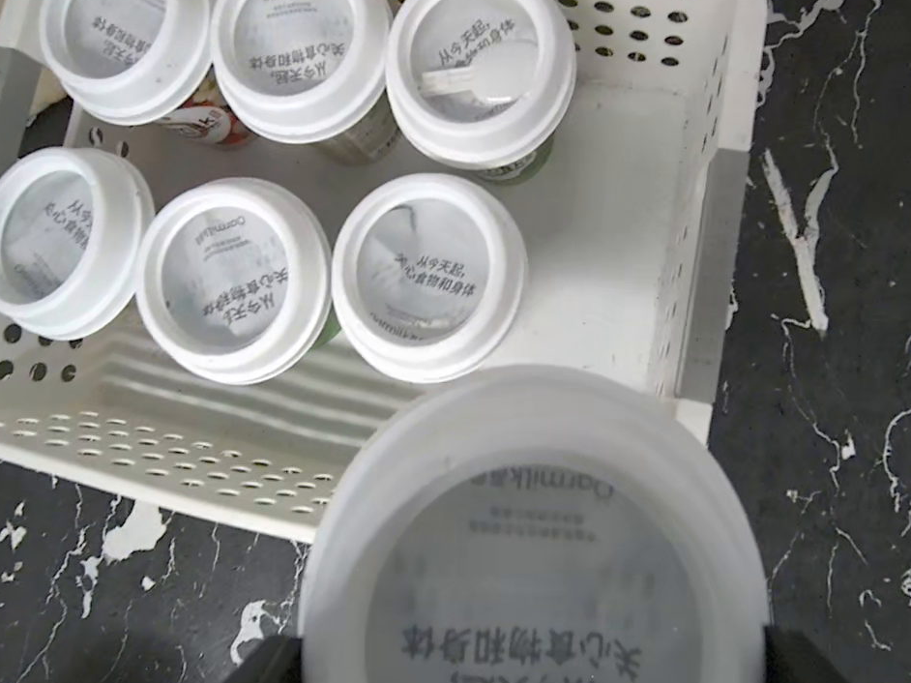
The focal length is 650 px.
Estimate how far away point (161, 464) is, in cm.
25.7
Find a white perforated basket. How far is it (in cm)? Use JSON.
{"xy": [656, 193], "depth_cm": 30.1}
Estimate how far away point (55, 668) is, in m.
0.31
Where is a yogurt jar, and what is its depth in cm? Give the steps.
Pixel: (482, 47)
Opposite edges: (390, 34), (569, 100)
Span in pixels = sqrt((569 - 390)^2 + (100 - 34)^2) = 191 px
Actual span: about 7.0 cm
Depth = focal length * actual span / span in pixels = 650 * 7.0 / 191 = 23.8 cm
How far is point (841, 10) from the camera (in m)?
0.30
